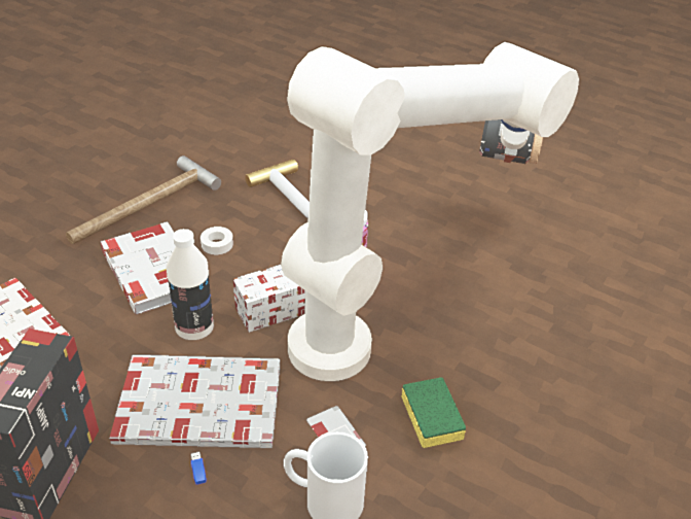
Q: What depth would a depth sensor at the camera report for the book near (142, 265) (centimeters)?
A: 146
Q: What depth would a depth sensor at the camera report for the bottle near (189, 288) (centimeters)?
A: 129
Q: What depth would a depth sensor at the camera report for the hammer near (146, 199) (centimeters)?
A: 161
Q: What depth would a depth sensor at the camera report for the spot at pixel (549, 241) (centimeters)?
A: 158
